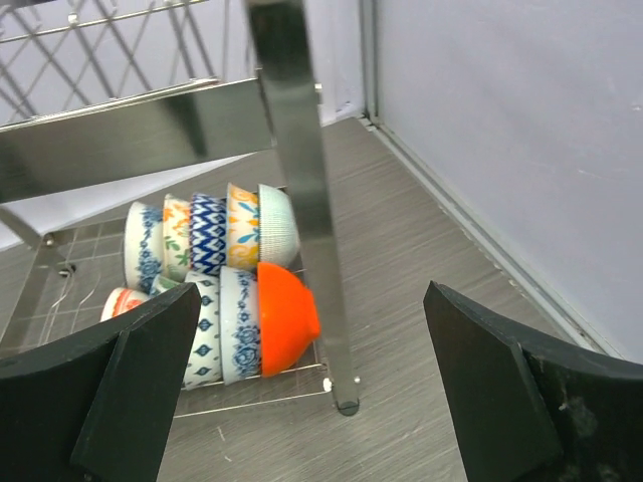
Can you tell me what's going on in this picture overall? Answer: Two rows of colorful bowls, many with patterns, are stacked on their sides on the low wire shelf of a metal rack. The rack stands on a gray wood-look floor near pale walls. Two dark gripper fingers reach in from the bottom of the view.
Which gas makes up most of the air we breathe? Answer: Nitrogen
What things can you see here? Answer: Bowls, metal rack, gripper fingers, floor, walls
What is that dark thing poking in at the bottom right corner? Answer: A black gripper finger
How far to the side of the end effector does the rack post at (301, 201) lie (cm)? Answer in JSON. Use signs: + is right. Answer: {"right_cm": -0.4}
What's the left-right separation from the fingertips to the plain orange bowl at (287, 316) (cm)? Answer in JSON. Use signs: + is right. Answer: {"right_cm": -2.3}
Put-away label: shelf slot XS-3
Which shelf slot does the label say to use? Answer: XS-3
